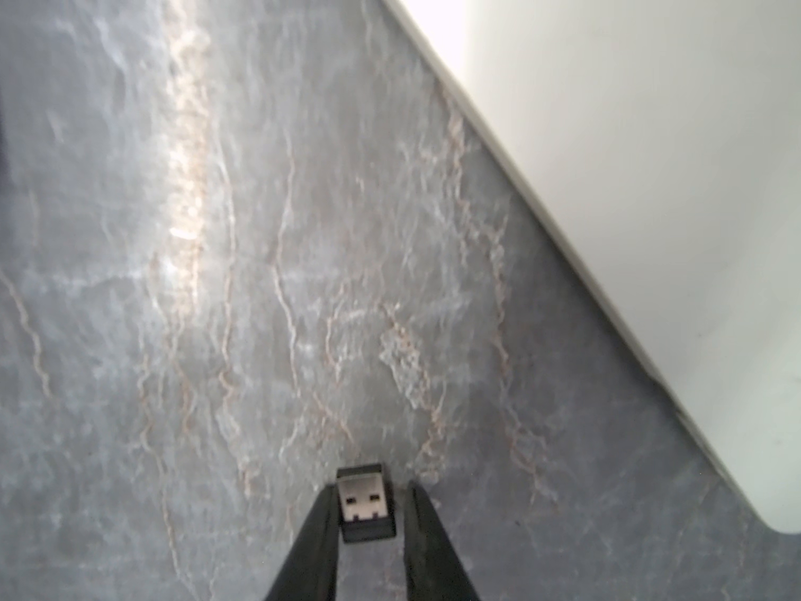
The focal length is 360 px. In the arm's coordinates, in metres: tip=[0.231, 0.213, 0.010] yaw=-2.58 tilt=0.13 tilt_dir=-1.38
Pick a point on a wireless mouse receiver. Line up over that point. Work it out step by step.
Wireless mouse receiver: pixel (363, 503)
Spot straight below the gripper: (369, 512)
Gap right in the picture ≈ -0.002 m
Gap up in the picture ≈ 0.006 m
Picture right, in the arm's axes = (cos(yaw), sin(yaw)) = (cos(-2.58), sin(-2.58)) = (-0.846, -0.533)
Picture up, in the arm's axes = (-sin(yaw), cos(yaw)) = (0.533, -0.846)
Move = gap right × picture right + gap up × picture up = -0.002 × (-0.846, -0.533) + 0.006 × (0.533, -0.846) = (0.005, -0.004) m
Goal = tip + move = (0.231, 0.213) + (0.005, -0.004) = (0.236, 0.209) m
Length of the move = √(0.005² + (-0.004)²) = 0.006 m
Lined up to begin with (within 0.02 m)? 0.006 < 0.02, so yes
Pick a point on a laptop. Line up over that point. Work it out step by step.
Laptop: pixel (682, 192)
Spot straight below the gripper: (369, 512)
Gap right in the picture ≈ 0.050 m
Gap up in the picture ≈ 0.077 m
Picture right, in the arm's axes = (cos(yaw), sin(yaw)) = (cos(-2.58), sin(-2.58)) = (-0.846, -0.533)
Picture up, in the arm's axes = (-sin(yaw), cos(yaw)) = (0.533, -0.846)
Move = gap right × picture right + gap up × picture up = 0.050 × (-0.846, -0.533) + 0.077 × (0.533, -0.846) = (-0.001, -0.092) m
Goal = tip + move = (0.231, 0.213) + (-0.001, -0.092) = (0.230, 0.121) m
Length of the move = √((-0.001)² + (-0.092)²) = 0.092 m
Lined up to begin with (within 0.02 m)? 0.092 ≥ 0.02, so no
